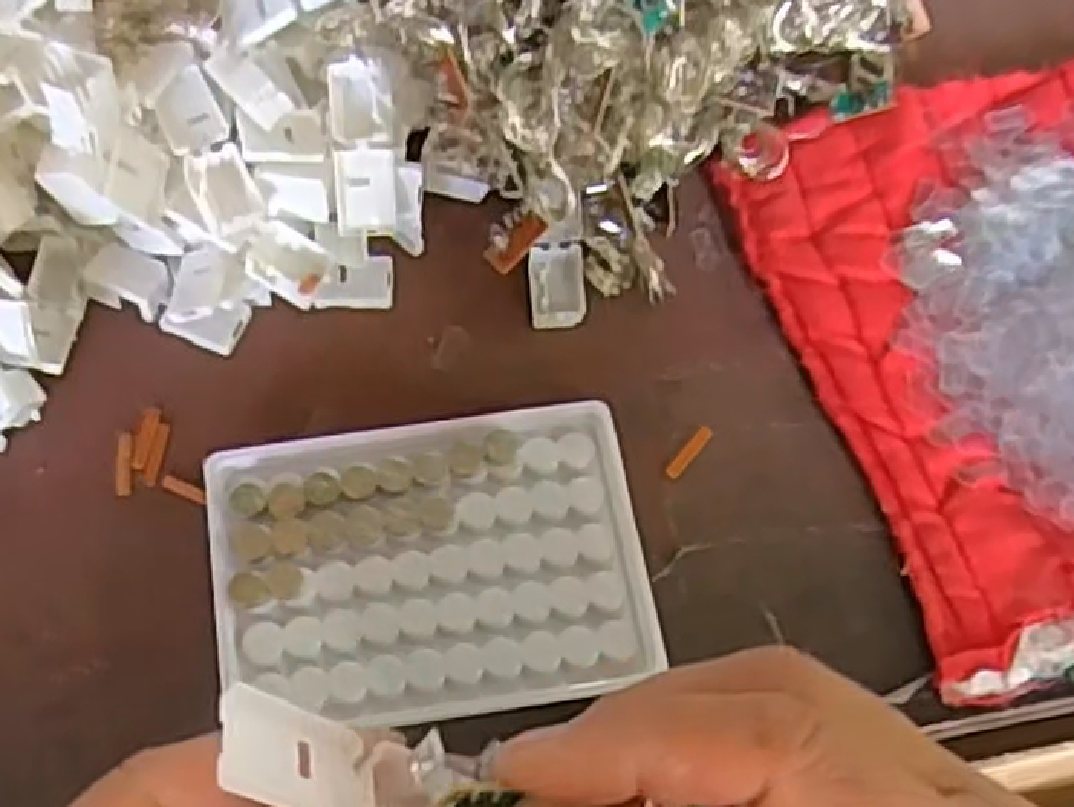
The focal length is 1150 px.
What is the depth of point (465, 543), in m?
0.347
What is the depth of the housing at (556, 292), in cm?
39.2
